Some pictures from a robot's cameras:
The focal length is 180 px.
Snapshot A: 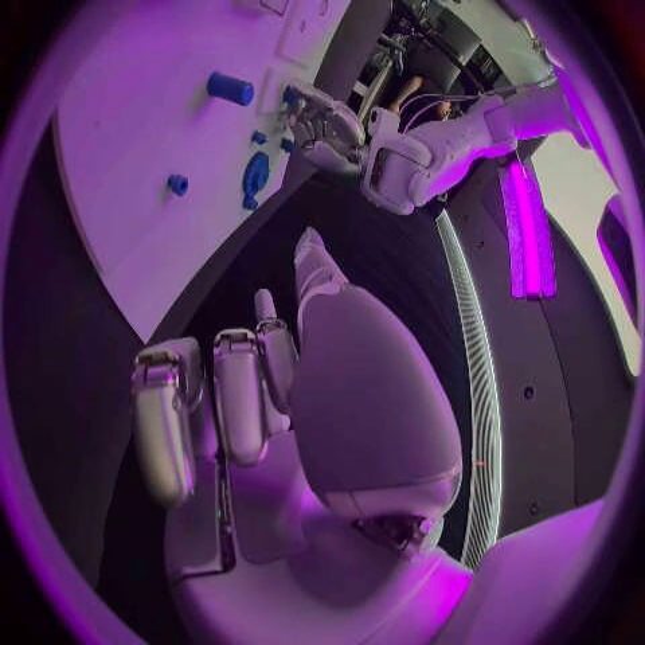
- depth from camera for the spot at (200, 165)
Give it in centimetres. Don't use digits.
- thirteen centimetres
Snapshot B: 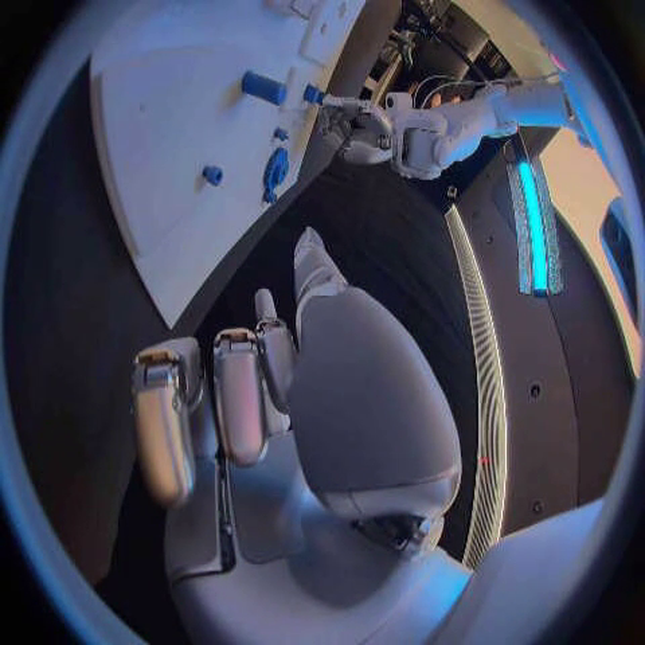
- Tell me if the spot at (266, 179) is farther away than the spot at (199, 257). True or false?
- true
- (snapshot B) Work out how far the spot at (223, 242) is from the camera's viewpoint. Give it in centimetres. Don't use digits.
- twenty-four centimetres
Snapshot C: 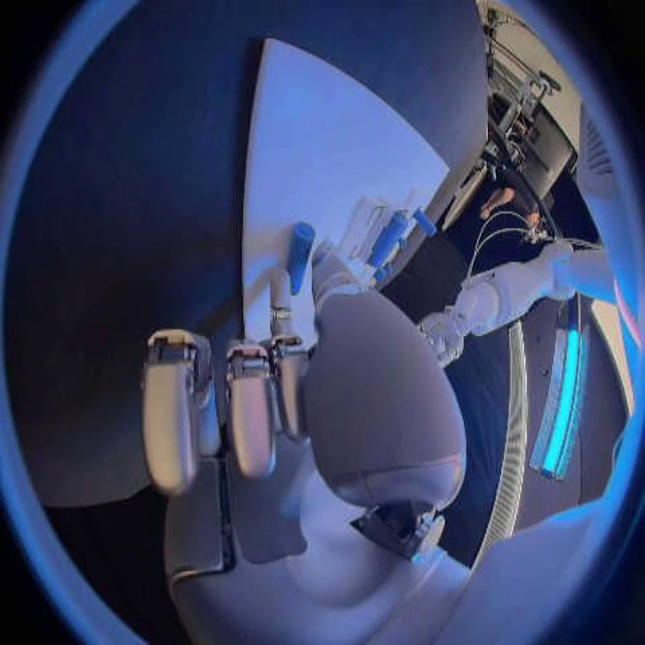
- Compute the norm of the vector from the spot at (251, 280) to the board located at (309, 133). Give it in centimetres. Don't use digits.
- eight centimetres
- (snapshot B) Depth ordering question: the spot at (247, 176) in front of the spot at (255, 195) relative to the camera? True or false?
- true
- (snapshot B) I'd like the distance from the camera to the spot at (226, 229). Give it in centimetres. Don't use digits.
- twenty-three centimetres
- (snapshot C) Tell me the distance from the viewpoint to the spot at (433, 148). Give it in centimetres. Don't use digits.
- sixteen centimetres
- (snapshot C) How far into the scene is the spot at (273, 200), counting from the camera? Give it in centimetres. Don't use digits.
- nine centimetres
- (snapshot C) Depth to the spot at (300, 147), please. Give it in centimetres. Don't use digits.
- eight centimetres
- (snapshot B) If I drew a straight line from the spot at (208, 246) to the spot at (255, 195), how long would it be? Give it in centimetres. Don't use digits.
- twelve centimetres
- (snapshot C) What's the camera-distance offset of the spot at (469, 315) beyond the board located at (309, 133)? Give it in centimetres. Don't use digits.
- twenty-three centimetres
